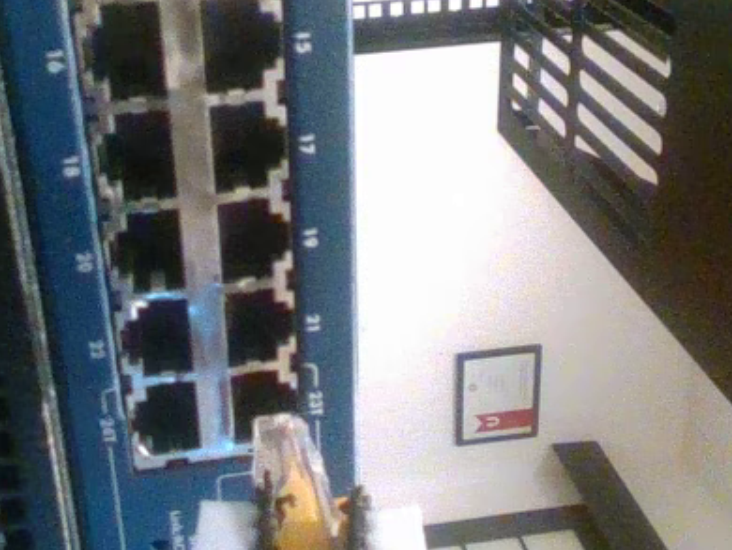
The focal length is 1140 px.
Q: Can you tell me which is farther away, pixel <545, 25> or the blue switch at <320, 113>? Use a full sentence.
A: Out of pixel <545, 25> and the blue switch at <320, 113>, the one further from the camera is pixel <545, 25>.
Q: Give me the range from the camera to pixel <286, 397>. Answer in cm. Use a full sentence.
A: Measured from the camera, pixel <286, 397> is 17 centimeters away.
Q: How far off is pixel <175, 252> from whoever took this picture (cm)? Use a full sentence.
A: Pixel <175, 252> lies at roughly 16 centimeters from the camera.
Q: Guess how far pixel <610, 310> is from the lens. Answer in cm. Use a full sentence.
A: The camera's distance to pixel <610, 310> comes out to 428 centimeters.
